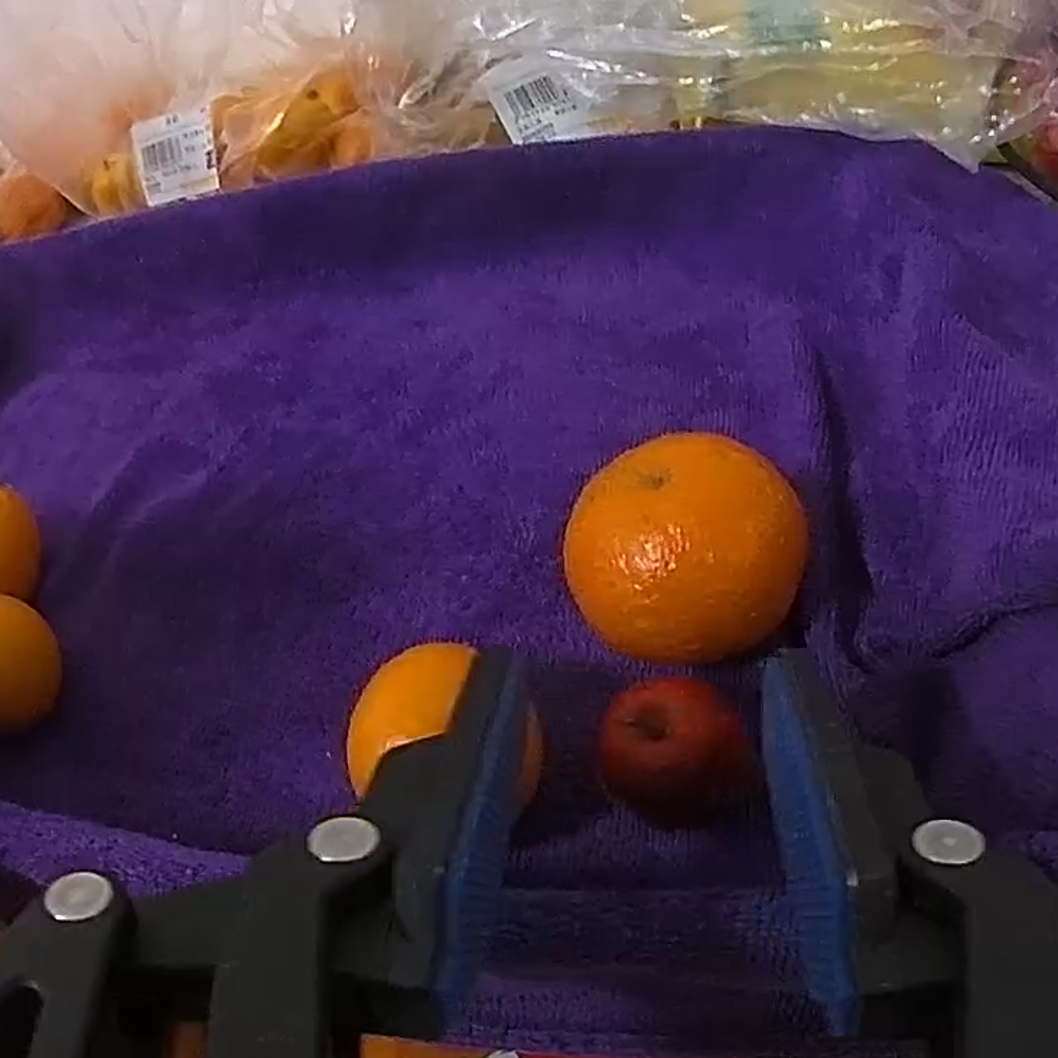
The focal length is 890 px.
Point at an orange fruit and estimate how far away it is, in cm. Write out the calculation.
Pixel: (687, 544)
Edge pixels: (563, 549), (807, 549)
Apparent size = 807 - 563 = 244 px
Physical size ≈ 4.1 cm
Distance from the camera = focal length · physical size / apparent size = 890 · 4.1 / 244 = 15.0 cm
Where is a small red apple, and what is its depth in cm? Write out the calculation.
Pixel: (671, 745)
Edge pixels: (604, 784), (737, 718)
Apparent size = √((737 - 604)² + (784 - 718)²) = 148 px
Physical size ≈ 2.3 cm
Distance from the camera = focal length · physical size / apparent size = 890 · 2.3 / 148 = 13.8 cm
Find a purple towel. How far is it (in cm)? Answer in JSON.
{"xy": [303, 433], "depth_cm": 21.7}
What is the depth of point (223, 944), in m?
0.07
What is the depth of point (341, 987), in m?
0.06
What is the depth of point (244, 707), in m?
0.16
